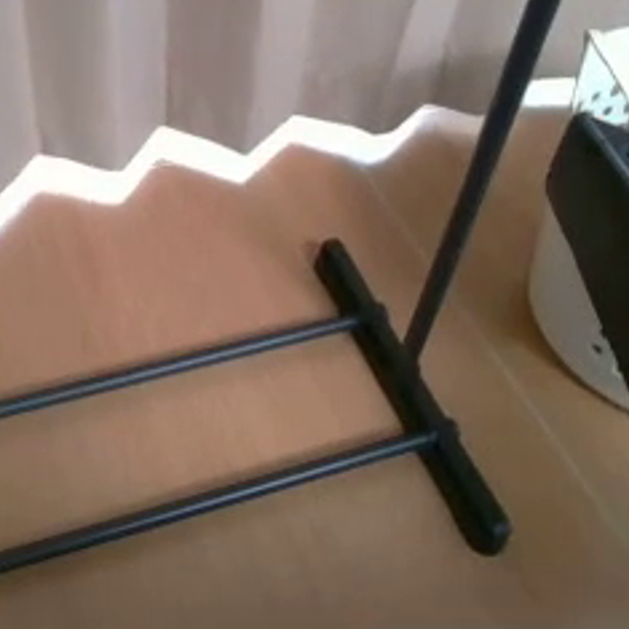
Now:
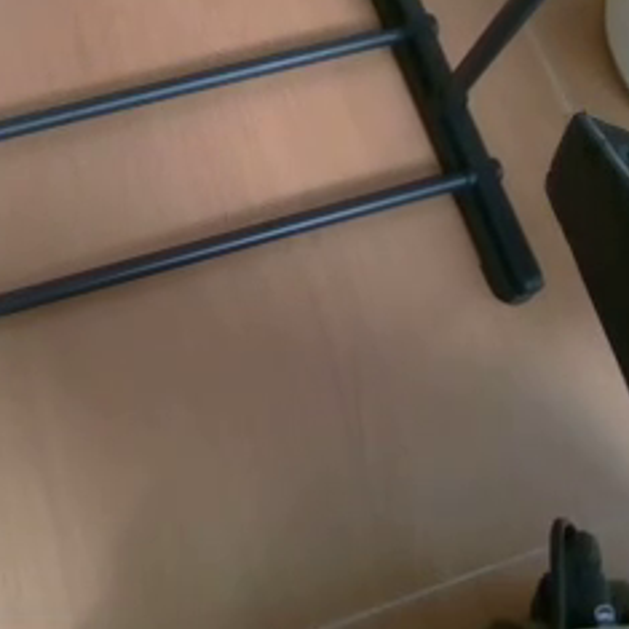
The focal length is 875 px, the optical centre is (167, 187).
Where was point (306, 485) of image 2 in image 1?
out of view
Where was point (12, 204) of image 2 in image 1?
[22, 471]
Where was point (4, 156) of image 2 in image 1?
[16, 430]
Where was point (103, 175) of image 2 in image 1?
[103, 444]
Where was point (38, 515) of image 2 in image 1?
out of view
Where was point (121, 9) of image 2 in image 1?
[119, 307]
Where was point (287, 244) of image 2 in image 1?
[272, 502]
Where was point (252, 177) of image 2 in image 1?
[237, 444]
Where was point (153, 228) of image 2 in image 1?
[150, 490]
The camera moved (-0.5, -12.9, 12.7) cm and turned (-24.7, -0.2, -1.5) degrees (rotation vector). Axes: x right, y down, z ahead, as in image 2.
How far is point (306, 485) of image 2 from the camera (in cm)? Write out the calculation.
Match in image 1: out of view, so can't triangulate
Depth: about 73.9 cm
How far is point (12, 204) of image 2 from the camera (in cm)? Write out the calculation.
Match in image 1: (22, 471)
Lens distortion: small
Corrected for the turn = (22, 471) rotated by (24.7, 0.2, 1.5) degrees = (29, 80)
Disparity in y = 80 - 204 = -124 px
Pixels from centre = 80 - 187 = -107 px
Depth = (focal length * move down - pixels from centre * move ahead) / disparity = (875 * (-12.9) - (-107) * 12.7) / (-124) = (-11287.5 - (-1358.9)) / (-124) = -9928.6 / (-124) = 80.1 cm
